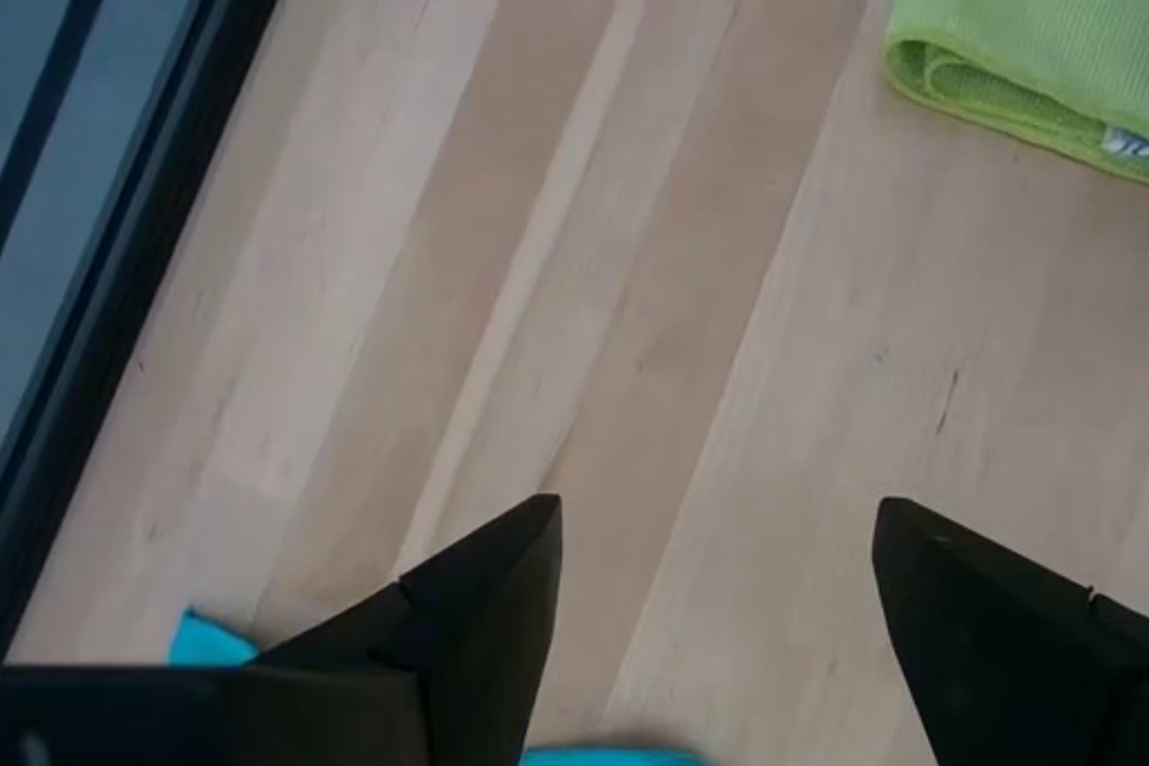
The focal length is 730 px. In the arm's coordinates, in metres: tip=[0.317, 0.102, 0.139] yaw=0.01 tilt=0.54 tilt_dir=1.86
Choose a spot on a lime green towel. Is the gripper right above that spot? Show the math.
Lime green towel: at (1121, 81)
Spot straight below the gripper: (757, 536)
Offset right in the picture ≈ 0.128 m
Offset up in the picture ≈ 0.152 m
Picture right, in the arm's axes = (cos(yaw), sin(yaw)) = (cos(0.01), sin(0.01)) = (1.000, 0.010)
Picture up, in the arm's axes = (-sin(yaw), cos(yaw)) = (-0.010, 1.000)
Move = offset right * picture right + offset up * picture up = 0.128 * (1.000, 0.010) + 0.152 * (-0.010, 1.000) = (0.126, 0.153) m
Goal = tip + move = (0.317, 0.102) + (0.126, 0.153) = (0.443, 0.255) m
Length of the move = sqrt(0.126^2 + 0.153^2) = 0.198 m
Lined up (within 0.02 m)? 0.198 >= 0.02, so no
